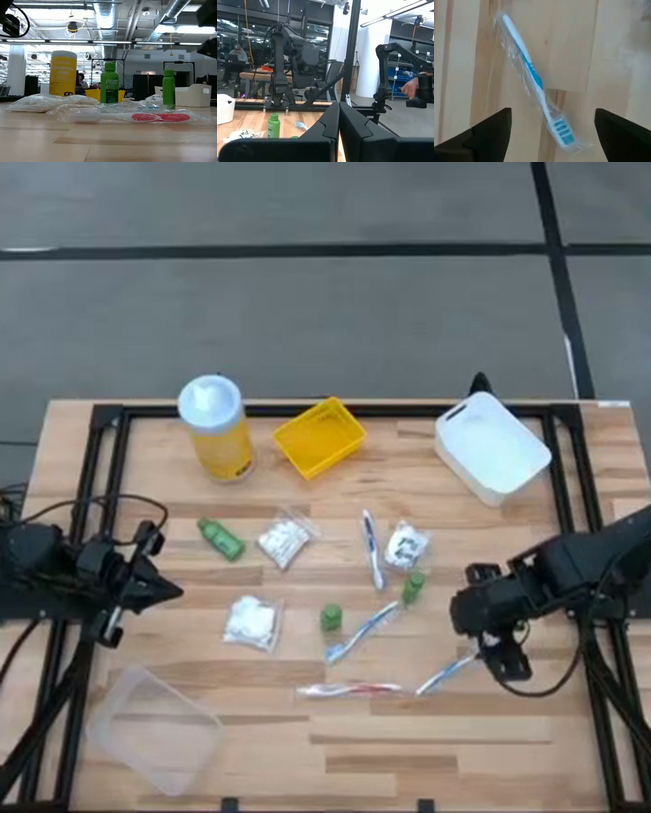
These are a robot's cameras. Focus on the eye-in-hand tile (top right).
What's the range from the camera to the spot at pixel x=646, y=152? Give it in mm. Looks like 62 mm.
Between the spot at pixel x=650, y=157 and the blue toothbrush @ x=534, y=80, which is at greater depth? The blue toothbrush @ x=534, y=80 is the farther one.
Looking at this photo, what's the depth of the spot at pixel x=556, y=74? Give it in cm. 18.8 cm or so.
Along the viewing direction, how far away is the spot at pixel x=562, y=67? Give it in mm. I'd say 186 mm.
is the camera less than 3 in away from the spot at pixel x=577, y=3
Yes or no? no
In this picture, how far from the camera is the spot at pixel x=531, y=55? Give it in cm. That's 19.1 cm.
